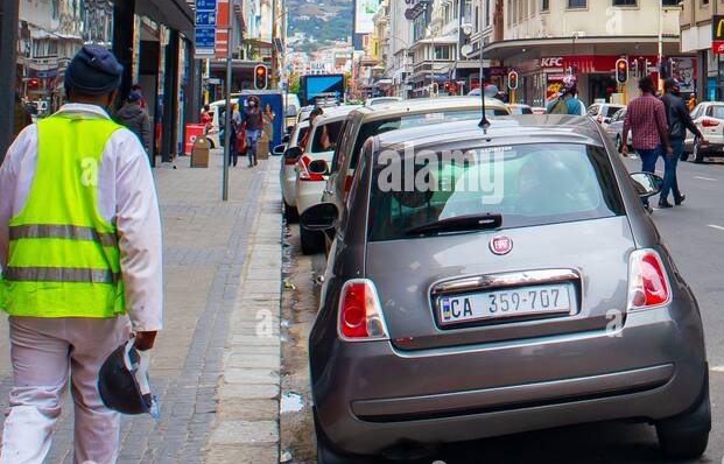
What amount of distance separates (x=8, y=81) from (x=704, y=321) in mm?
10093

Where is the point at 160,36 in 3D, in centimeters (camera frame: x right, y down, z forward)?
(-598, -581, 3935)

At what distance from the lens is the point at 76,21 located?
75.2ft

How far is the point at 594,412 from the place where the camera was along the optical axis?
18.0 feet

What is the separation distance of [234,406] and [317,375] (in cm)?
163

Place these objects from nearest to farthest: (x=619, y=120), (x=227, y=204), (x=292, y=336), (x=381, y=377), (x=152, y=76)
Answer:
(x=381, y=377) → (x=292, y=336) → (x=227, y=204) → (x=152, y=76) → (x=619, y=120)

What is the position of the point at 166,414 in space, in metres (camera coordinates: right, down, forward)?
(-1.03, 0.96, 6.98)

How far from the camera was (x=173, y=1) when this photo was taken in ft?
109

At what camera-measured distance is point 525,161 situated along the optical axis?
6097mm

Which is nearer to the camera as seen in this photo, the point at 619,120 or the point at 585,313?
the point at 585,313

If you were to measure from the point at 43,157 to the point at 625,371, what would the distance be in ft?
8.26

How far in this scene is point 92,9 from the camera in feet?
83.3

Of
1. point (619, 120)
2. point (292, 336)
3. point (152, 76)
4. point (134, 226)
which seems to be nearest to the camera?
point (134, 226)

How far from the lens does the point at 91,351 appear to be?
4685mm

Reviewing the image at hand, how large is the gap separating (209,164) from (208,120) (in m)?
15.2

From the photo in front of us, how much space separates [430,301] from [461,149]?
0.97 m

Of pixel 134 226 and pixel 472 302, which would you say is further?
pixel 472 302

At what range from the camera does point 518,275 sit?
5522 mm

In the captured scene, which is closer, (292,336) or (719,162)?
(292,336)

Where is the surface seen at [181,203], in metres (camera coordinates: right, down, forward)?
(-3.00, -0.48, 22.06)

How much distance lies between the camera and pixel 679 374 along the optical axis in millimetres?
5551

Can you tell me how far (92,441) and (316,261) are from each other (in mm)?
10403

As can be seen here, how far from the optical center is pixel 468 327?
17.9ft
